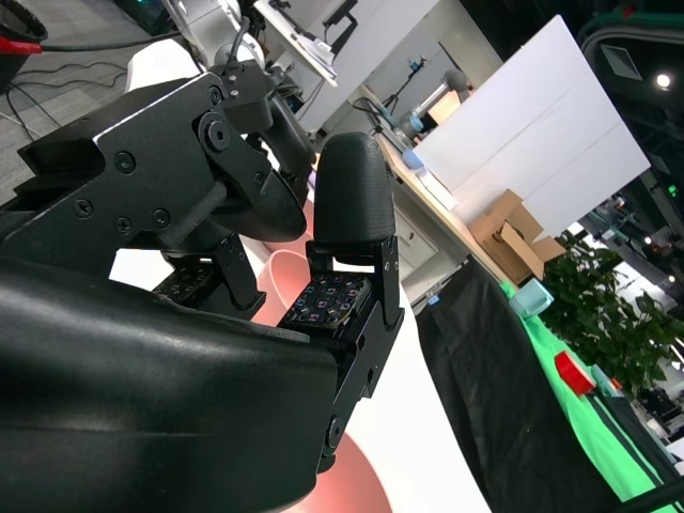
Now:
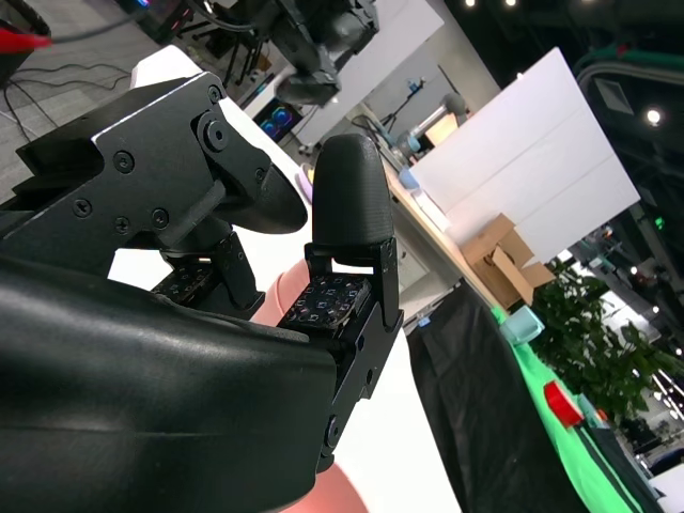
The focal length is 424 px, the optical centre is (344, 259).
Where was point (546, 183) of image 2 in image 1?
[553, 155]
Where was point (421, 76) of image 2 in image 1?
[421, 54]
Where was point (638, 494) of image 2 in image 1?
[654, 459]
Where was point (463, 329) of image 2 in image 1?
[472, 305]
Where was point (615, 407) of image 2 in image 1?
[631, 378]
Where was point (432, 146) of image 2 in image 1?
[435, 125]
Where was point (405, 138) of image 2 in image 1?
[408, 118]
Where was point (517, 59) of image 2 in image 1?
[519, 29]
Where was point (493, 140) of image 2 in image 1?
[496, 115]
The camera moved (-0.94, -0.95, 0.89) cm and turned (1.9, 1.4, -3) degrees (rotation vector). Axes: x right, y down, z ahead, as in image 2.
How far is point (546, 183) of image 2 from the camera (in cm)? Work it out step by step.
Same point in image 1: (553, 155)
Lens distortion: small
Corrected for the turn = (553, 155) rotated by (-1.9, -1.4, 3) degrees = (544, 181)
Shift in x = 544 - 546 = -2 px, too small to triangulate
Estimated depth ≈ 225.0 cm
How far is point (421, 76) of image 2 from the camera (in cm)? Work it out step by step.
Same point in image 1: (421, 54)
Lens distortion: small
Corrected for the turn = (421, 54) rotated by (-1.9, -1.4, 3) degrees = (419, 76)
Shift in x = 419 - 421 = -2 px, too small to triangulate
Estimated depth ≈ 360.5 cm
